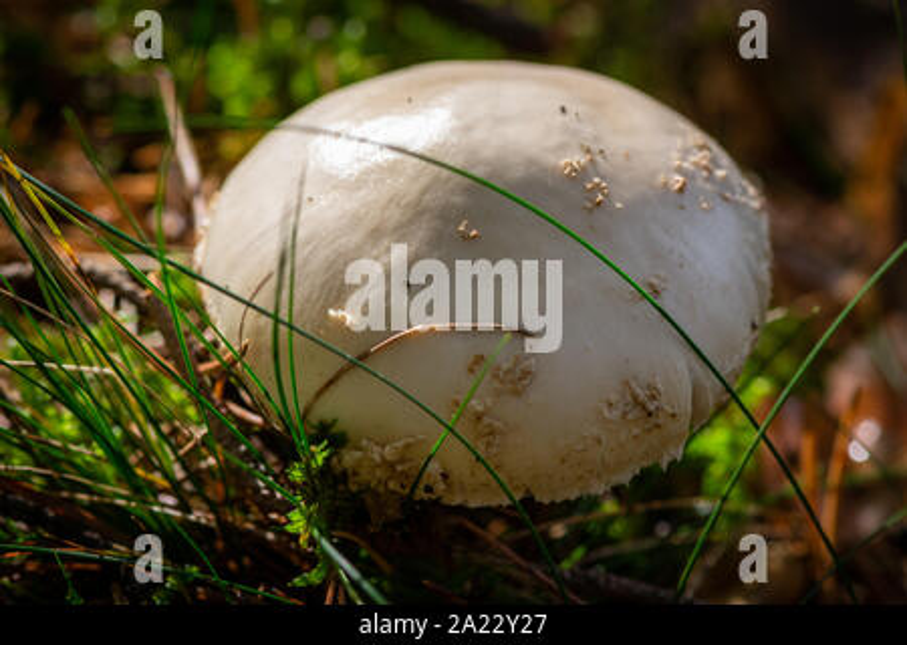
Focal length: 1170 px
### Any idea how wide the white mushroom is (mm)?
88 millimeters.

